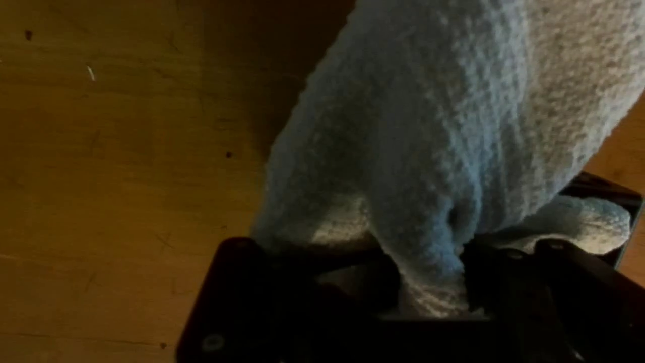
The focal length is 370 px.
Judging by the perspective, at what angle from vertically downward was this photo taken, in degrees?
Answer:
about 16°
